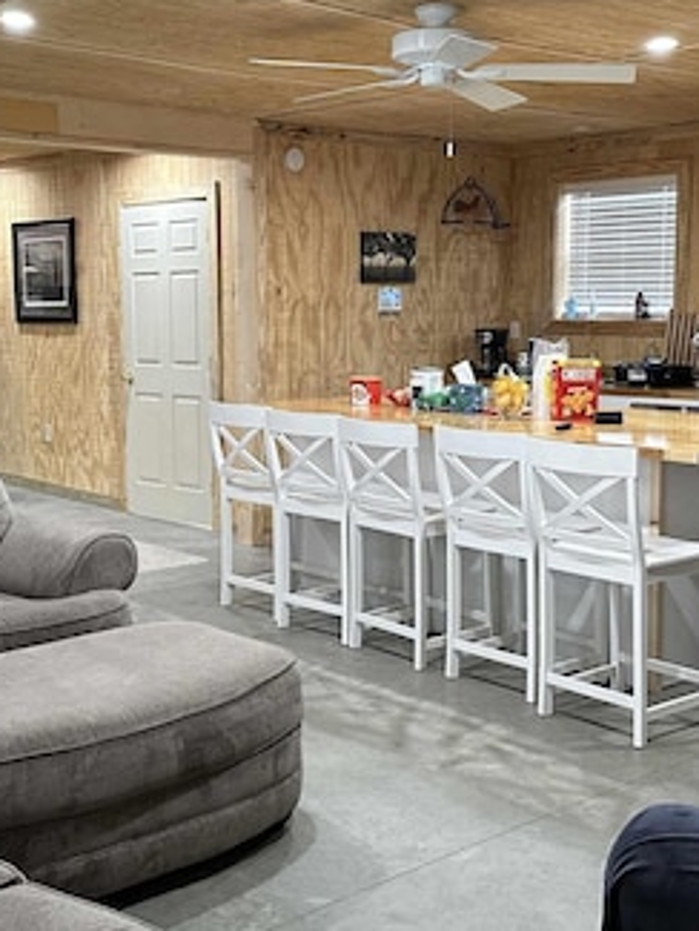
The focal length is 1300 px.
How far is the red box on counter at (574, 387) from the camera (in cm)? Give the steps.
Edge pixels: (574, 358), (574, 423)
Real size ≈ 26.5 cm
Size in the image = 423 − 358 = 65 px
Distance = focal length × real size ÷ size in the image = 1300 × 26.5 ÷ 65 = 530.0 cm
